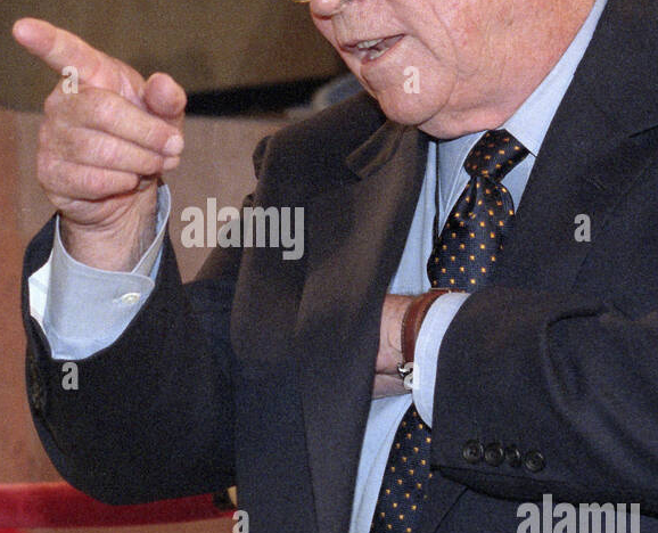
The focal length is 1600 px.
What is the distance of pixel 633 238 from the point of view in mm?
1648

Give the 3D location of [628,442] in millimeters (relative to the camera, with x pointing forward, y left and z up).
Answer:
(1489, -276, -162)

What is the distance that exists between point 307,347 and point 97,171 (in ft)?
1.24

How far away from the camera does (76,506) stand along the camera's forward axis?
2.47 meters

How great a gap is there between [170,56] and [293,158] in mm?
5715

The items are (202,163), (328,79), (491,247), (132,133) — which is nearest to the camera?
(132,133)

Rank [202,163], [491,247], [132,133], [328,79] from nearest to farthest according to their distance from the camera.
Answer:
[132,133]
[491,247]
[202,163]
[328,79]

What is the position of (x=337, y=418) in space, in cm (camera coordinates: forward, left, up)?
(168, -1, -16)

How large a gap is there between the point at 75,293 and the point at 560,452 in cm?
53

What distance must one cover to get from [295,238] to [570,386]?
0.50m

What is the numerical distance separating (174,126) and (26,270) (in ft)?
1.02

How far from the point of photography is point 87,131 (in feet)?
4.76

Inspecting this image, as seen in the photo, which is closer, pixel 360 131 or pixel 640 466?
pixel 640 466

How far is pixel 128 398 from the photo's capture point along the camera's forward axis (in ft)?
5.64

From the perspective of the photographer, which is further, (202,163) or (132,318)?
(202,163)

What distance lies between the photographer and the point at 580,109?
1.71m

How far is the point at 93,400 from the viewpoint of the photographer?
5.62 feet

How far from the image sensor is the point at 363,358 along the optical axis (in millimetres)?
1659

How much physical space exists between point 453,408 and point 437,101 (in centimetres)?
37

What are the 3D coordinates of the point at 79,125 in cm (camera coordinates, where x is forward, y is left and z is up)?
(145, 23, 13)

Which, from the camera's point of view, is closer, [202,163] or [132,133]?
[132,133]

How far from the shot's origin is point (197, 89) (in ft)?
25.5

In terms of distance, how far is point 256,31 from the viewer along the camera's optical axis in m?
7.94
